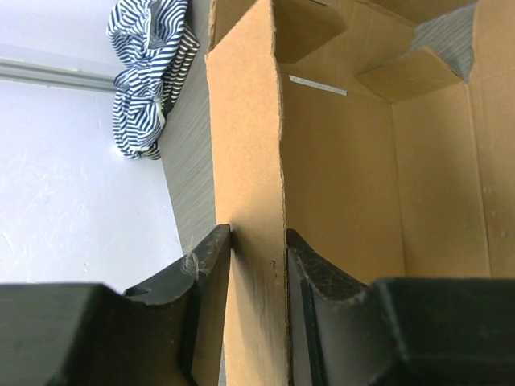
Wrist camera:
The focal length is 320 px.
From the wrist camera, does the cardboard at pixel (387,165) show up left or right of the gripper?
The cardboard at pixel (387,165)? right.
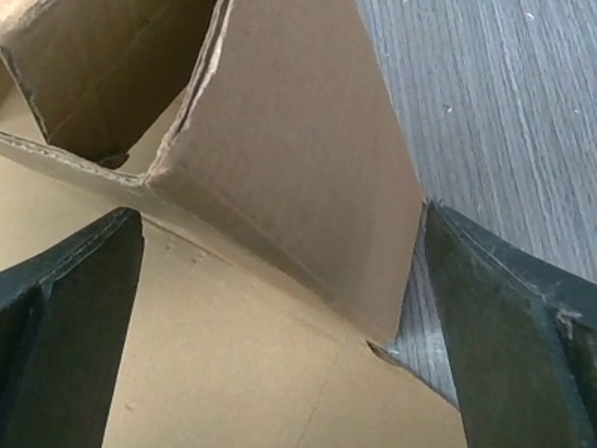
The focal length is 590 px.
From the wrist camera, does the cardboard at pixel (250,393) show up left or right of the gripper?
The cardboard at pixel (250,393)? left.
